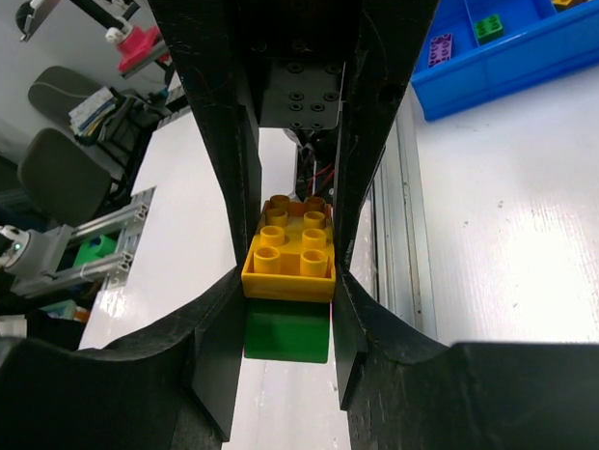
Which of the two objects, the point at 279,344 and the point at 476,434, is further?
the point at 279,344

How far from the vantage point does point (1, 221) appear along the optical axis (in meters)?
1.969

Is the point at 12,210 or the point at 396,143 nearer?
the point at 396,143

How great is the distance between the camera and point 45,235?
2.934 ft

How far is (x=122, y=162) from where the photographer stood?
8.728 feet

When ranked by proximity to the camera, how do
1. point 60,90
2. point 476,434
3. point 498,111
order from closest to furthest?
point 476,434 → point 498,111 → point 60,90

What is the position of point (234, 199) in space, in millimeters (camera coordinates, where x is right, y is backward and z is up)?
(-24, -142, 10)

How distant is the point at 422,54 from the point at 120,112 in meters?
2.280

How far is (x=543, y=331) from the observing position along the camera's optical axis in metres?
0.333

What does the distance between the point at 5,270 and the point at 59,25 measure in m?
2.095

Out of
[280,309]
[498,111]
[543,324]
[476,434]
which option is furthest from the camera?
[498,111]

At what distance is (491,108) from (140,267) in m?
0.649

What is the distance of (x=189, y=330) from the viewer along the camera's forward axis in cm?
8.2

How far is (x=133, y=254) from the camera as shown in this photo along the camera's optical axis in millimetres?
766

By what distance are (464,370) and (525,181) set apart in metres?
0.445

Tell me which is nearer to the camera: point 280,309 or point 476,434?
point 476,434

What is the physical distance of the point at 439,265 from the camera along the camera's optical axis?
416 mm

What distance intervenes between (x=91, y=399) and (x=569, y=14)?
1.652 ft

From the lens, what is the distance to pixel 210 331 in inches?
3.41

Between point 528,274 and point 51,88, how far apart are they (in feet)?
9.481

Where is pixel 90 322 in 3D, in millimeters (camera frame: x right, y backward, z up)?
(-407, -735, -188)

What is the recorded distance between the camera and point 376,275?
1.487 feet

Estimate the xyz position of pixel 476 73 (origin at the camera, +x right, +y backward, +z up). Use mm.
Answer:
(214, -448, 182)
